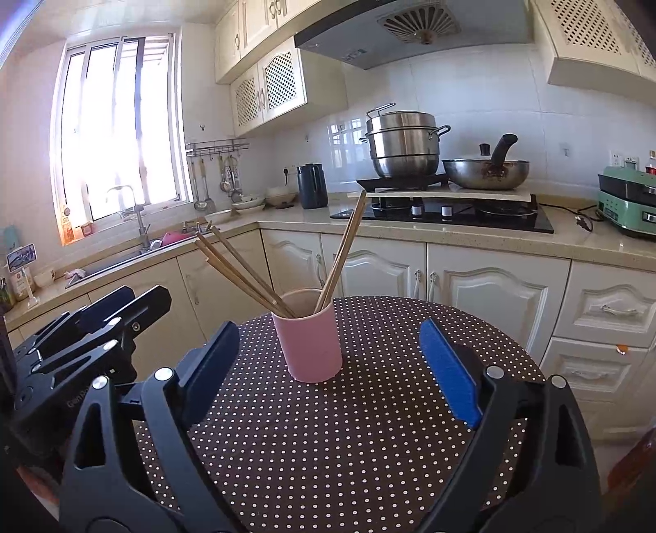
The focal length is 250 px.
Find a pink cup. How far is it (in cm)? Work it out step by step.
Position in the image: (308, 339)
Edges: (280, 343), (337, 329)
Apparent size = sqrt((337 - 280)^2 + (343 - 329)^2) = 59 px
Real size: about 7.5 cm
Distance = focal length * real size / apparent size = 250 * 7.5 / 59 = 31.8 cm
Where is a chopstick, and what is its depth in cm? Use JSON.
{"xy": [354, 222], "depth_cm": 31.9}
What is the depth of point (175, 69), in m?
1.156
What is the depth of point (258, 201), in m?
1.558
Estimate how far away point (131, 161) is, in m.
1.150
